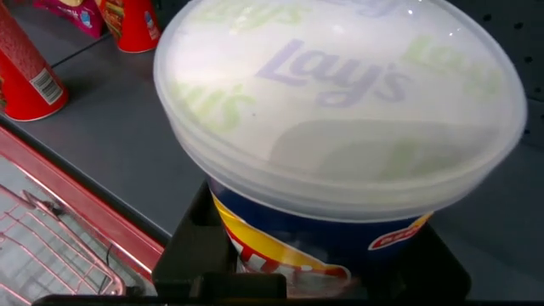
From the camera, how far is the spot at pixel (101, 276), in centimeters? Format: JSON -> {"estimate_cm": 107.1}
What depth does the camera see the spot at pixel (524, 281) at, in centimeters? Format: JSON -> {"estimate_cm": 22.9}
For the spot at pixel (48, 181) and the spot at pixel (79, 98), which is farther from the camera? Format: JSON -> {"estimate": "spot at pixel (79, 98)"}
Which is closer: the spot at pixel (36, 151), the spot at pixel (502, 255)? Format: JSON -> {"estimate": "spot at pixel (502, 255)"}
Find the depth of the spot at pixel (529, 160). Measure in centimeters. Format: JSON -> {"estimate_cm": 30.5}
